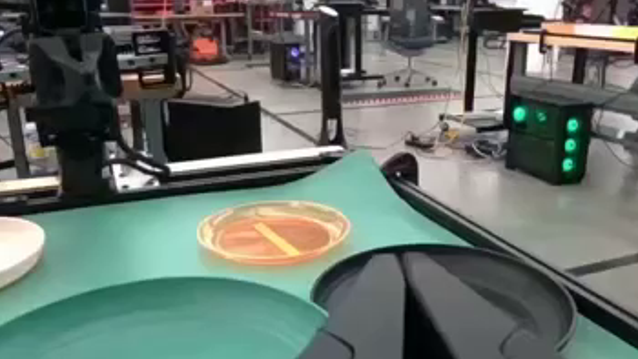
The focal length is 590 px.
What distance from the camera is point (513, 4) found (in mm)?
3780

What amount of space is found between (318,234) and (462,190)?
8.936 feet

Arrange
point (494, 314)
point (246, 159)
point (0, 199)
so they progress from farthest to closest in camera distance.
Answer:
point (246, 159)
point (0, 199)
point (494, 314)

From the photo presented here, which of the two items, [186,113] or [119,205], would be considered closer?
[119,205]

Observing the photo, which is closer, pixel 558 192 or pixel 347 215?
pixel 347 215

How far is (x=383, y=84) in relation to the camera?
501.0 cm

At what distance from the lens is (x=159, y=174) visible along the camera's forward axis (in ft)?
2.56

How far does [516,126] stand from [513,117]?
6.9cm

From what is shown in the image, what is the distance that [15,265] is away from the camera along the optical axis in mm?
533

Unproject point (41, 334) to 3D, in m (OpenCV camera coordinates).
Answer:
(-0.190, 0.106, 0.408)

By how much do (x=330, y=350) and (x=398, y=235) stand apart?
1.819 feet

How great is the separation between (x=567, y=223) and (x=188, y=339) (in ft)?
8.74

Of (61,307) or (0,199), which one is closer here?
(61,307)

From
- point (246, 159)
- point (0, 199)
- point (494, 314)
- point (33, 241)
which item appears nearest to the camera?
point (494, 314)

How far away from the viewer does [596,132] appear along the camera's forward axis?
11.340 feet

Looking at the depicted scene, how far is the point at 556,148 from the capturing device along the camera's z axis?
3.31 meters

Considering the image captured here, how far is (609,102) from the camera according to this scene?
10.030 ft

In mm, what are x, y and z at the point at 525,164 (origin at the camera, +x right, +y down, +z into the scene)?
(1269, -88, 3567)

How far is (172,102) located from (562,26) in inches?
90.83

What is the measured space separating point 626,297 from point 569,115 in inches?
56.00

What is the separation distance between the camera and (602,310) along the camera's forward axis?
438mm

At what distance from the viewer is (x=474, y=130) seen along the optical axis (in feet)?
13.04

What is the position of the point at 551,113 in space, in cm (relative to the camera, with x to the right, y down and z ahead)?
(133.4, -37.5, 333.6)
